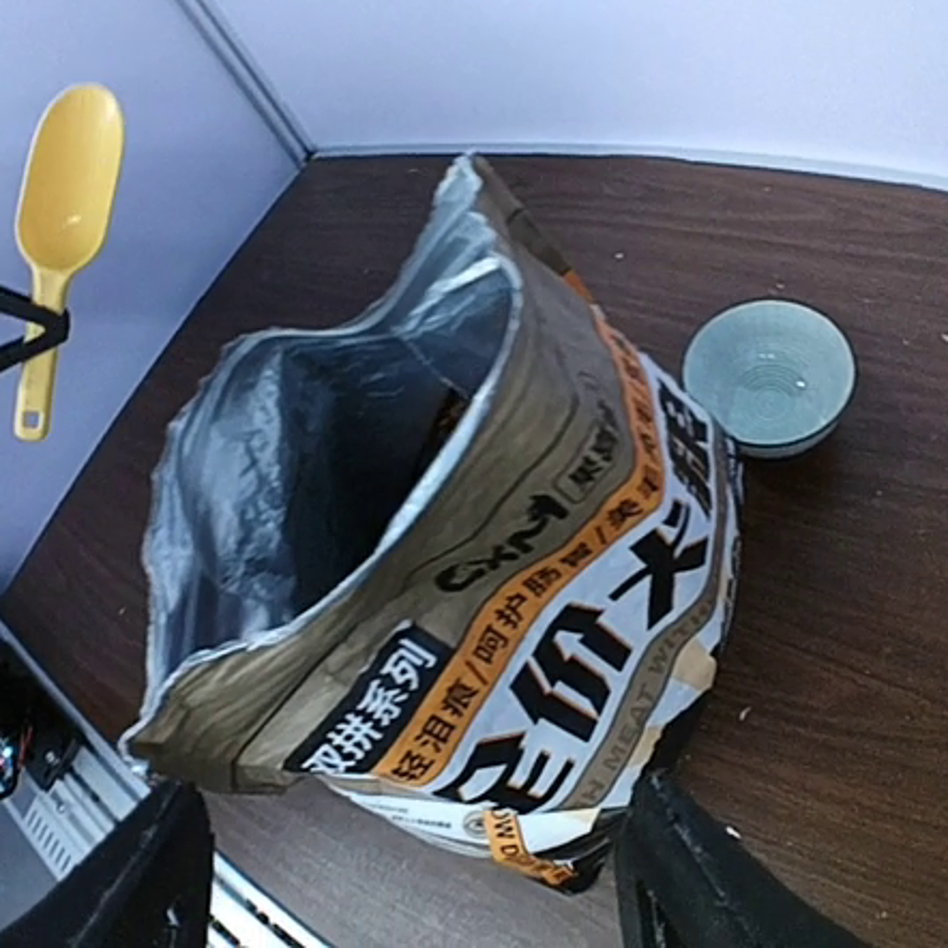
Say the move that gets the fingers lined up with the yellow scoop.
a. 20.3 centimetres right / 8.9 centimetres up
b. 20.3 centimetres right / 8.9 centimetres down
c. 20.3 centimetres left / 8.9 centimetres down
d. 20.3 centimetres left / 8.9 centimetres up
d
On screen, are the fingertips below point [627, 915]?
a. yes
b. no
b
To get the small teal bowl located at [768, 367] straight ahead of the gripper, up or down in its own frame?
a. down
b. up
a
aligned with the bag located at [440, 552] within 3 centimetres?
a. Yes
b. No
a
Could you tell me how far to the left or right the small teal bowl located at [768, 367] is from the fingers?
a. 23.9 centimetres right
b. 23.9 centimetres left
a
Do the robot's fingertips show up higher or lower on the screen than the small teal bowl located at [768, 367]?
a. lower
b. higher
a
